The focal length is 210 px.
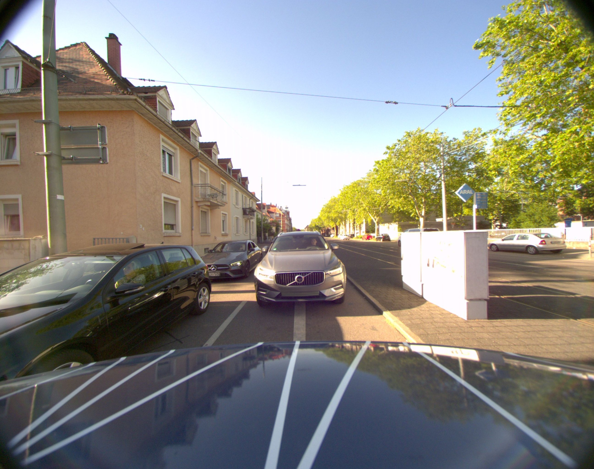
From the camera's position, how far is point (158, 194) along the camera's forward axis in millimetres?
10779

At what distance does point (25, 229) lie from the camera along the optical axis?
9.26m

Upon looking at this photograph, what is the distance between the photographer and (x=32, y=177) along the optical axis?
9.19 meters

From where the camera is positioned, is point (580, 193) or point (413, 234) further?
point (580, 193)

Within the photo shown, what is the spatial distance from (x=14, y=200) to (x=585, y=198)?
6682 centimetres

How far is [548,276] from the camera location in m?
6.70

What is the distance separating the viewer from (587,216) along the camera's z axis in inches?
1670

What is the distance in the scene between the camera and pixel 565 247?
13.1m

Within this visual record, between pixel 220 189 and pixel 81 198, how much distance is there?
10.5 metres

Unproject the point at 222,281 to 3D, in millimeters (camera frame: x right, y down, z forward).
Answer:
(-2548, 1511, 7031)

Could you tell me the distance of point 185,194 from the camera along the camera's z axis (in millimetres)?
13316

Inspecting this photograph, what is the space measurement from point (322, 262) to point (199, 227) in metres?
13.3

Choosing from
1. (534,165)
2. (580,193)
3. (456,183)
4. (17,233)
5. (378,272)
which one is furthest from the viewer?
(580,193)

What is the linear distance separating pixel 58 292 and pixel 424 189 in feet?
111

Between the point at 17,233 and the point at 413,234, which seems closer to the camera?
the point at 17,233

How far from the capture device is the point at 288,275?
3.89 m

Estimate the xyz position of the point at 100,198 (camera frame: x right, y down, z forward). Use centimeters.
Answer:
(-870, -171, 920)

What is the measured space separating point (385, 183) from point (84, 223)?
29.1 metres

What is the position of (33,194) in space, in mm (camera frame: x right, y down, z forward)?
(-11690, -1879, 9217)

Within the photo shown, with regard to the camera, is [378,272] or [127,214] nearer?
[378,272]

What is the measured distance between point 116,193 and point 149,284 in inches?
347

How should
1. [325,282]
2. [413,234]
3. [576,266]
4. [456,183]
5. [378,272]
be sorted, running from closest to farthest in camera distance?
[325,282] < [378,272] < [576,266] < [413,234] < [456,183]

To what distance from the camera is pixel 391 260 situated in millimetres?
11367
